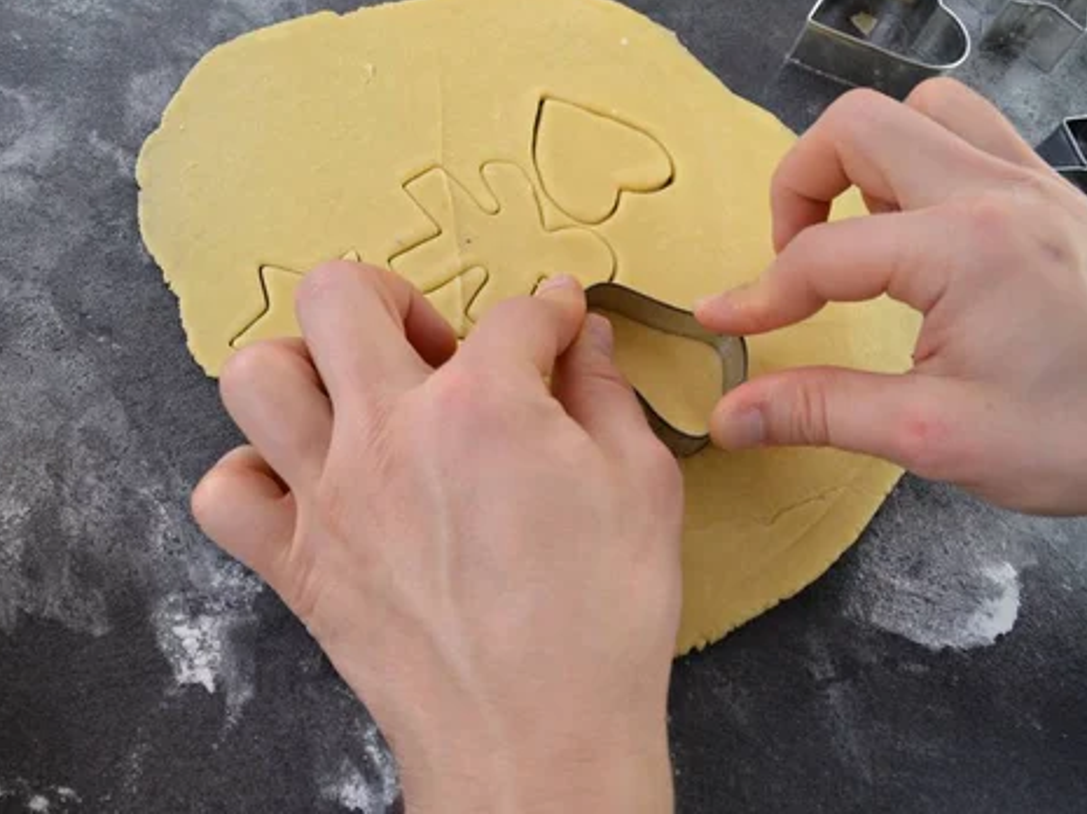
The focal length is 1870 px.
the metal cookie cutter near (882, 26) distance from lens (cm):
65.5
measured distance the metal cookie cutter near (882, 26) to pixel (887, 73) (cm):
3.3
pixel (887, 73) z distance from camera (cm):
62.9
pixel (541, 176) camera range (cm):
59.1
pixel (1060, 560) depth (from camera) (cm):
55.7
